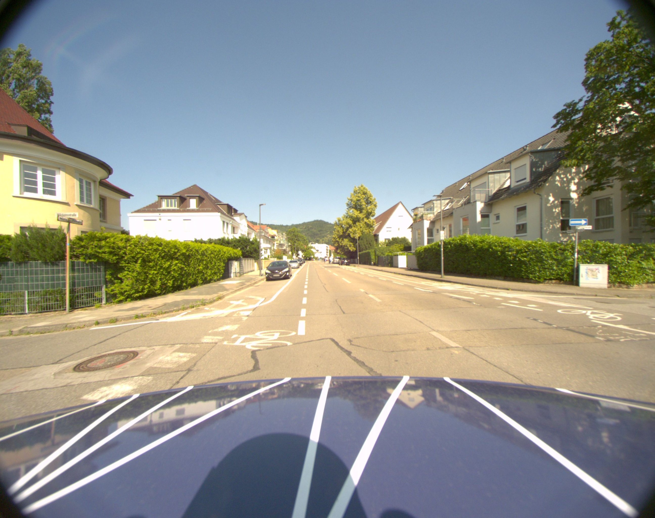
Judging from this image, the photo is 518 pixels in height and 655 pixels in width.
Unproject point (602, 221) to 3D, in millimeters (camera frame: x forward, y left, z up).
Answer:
(15950, -18950, 2754)

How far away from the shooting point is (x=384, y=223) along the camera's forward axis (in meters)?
57.4

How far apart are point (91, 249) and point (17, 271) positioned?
61.8 inches

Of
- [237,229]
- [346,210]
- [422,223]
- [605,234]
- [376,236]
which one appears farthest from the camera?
[376,236]

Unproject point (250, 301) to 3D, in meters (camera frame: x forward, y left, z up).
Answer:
(9.15, 3.11, -1.59)

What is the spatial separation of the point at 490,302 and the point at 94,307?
44.5 feet

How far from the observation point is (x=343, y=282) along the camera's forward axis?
582 inches

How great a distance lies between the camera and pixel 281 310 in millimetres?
7391

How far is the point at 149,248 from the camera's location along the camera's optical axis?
29.6 feet

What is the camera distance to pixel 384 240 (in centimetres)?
5357

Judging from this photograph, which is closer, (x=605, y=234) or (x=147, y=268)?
(x=147, y=268)

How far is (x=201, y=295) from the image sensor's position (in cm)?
1054

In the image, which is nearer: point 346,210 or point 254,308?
point 254,308

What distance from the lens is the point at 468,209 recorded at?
21.4m

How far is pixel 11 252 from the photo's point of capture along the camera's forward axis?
6.16 meters

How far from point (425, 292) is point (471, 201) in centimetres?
1735

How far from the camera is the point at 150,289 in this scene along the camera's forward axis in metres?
9.00

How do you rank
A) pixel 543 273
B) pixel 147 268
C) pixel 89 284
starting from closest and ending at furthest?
pixel 89 284 → pixel 147 268 → pixel 543 273

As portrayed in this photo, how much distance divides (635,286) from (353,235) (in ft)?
144

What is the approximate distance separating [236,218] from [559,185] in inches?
1631

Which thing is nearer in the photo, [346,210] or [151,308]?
[151,308]

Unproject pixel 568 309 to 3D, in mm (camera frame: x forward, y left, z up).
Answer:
(7160, -7472, -1498)

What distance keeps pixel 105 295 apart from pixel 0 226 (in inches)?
325
